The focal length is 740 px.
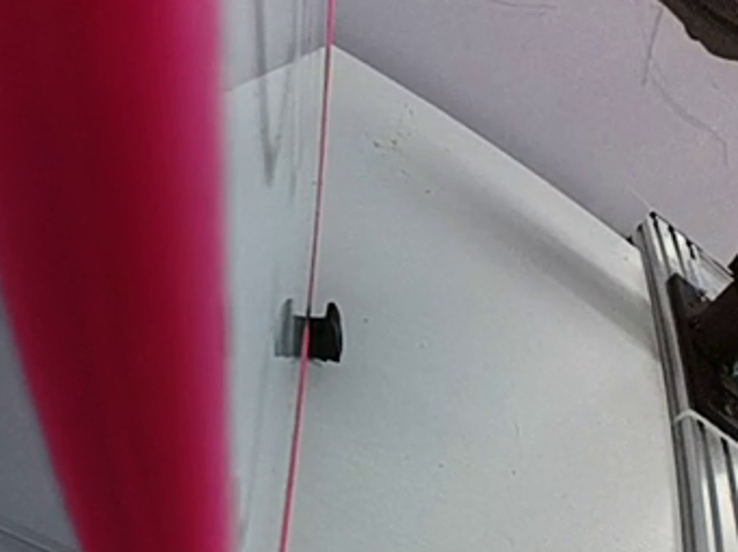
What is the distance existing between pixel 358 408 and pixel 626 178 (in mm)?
521

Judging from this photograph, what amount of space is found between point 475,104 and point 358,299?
0.387 meters

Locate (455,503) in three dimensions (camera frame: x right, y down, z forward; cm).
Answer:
(4.5, 11.1, 35.2)

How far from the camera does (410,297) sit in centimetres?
45.8

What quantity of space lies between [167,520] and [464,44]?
2.363 ft

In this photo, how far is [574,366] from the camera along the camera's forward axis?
50.4cm

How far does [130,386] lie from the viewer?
0.120 feet

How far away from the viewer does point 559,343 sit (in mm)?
517

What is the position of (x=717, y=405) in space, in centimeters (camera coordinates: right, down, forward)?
(28.5, 9.8, 54.9)

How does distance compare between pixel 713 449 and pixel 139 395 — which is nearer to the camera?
pixel 139 395

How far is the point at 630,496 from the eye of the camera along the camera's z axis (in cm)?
43.7

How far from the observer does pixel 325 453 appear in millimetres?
331

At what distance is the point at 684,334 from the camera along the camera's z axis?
2.013ft

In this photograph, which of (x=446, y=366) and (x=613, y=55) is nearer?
(x=446, y=366)

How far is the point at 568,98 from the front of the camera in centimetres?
72.6

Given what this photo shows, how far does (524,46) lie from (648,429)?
0.390 meters

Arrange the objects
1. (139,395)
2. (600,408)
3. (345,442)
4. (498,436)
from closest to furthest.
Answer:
(139,395), (345,442), (498,436), (600,408)

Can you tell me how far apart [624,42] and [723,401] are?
352mm

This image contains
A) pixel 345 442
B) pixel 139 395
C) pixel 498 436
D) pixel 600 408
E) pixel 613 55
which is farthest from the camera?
pixel 613 55

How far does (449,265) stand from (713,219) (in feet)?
1.416

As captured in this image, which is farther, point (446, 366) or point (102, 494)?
point (446, 366)

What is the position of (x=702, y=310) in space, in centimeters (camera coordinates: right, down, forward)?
(30.5, 2.7, 62.8)

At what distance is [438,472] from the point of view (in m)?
0.362
